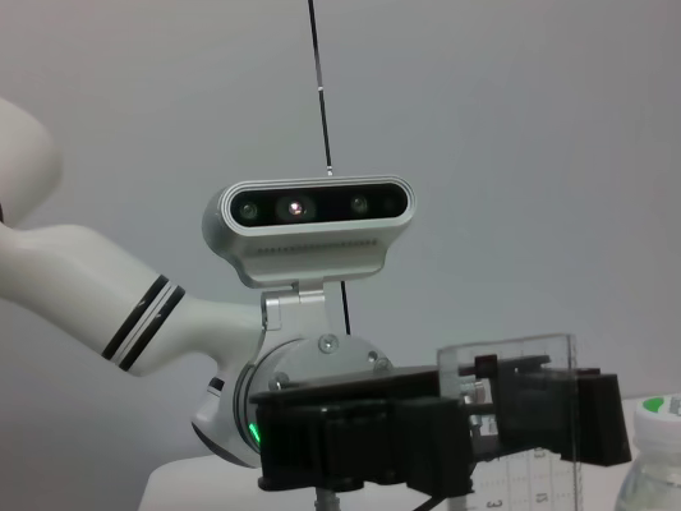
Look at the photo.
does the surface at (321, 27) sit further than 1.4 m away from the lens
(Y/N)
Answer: N
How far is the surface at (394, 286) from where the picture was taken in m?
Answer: 0.821 m
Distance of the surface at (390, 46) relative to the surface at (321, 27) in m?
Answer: 0.071 m
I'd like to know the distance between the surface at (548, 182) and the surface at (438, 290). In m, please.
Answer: 0.160 m
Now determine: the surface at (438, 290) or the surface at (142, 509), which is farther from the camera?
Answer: the surface at (438, 290)
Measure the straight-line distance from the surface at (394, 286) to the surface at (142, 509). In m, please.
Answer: 0.327 m
